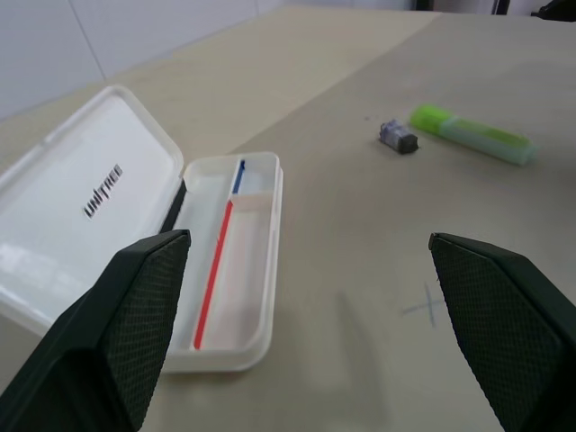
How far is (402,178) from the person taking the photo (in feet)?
0.92

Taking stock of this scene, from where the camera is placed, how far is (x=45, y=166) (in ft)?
0.63

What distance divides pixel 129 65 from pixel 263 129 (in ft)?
1.11

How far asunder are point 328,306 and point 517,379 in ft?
0.45

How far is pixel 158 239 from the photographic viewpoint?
88 mm

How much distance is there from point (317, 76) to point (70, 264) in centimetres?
39.1

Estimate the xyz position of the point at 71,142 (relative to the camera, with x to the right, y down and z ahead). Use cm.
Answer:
(-12.9, -4.5, 21.1)

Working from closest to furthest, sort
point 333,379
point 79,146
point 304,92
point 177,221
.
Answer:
1. point 333,379
2. point 79,146
3. point 177,221
4. point 304,92

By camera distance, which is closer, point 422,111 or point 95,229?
point 95,229

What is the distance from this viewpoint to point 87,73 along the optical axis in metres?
0.53

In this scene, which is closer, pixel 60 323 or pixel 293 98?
pixel 60 323

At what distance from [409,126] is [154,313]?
12.86 inches

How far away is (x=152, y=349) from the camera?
0.07 meters

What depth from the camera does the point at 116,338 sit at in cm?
6.1

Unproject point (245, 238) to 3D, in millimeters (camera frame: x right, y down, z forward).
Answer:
(-30, 14, 250)

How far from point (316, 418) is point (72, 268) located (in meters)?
0.14

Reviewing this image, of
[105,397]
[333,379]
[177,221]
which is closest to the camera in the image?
[105,397]

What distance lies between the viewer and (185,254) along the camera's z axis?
3.91 inches

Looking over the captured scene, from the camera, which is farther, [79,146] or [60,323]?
[79,146]

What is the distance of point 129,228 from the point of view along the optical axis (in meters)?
0.23

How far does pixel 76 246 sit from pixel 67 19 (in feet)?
1.48

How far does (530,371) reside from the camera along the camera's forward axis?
63 millimetres

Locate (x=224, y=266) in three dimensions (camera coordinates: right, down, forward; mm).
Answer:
(-41, 32, 231)
